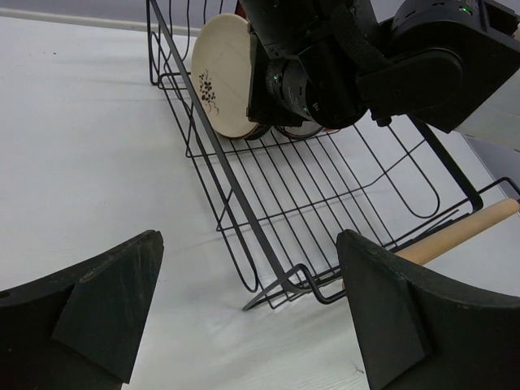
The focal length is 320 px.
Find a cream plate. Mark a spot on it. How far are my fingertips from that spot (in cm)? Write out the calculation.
Where the fingertips would meet: at (249, 234), depth: about 14.9 cm
Cream plate: at (221, 61), depth: about 43.3 cm
Forward = object depth - fingertip depth = 43.3 - 14.9 = 28.4 cm
Right of the fingertips: about -5.0 cm
Down from the fingertips: about -20.5 cm
Distance = sqrt(forward^2 + right^2 + down^2) = sqrt(28.4^2 + (-5.0)^2 + (-20.5)^2) = 35.4 cm
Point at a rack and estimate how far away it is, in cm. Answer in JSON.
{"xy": [282, 195], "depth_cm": 48.9}
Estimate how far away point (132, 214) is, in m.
0.397
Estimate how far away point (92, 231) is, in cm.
37.0
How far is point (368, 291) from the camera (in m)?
0.110
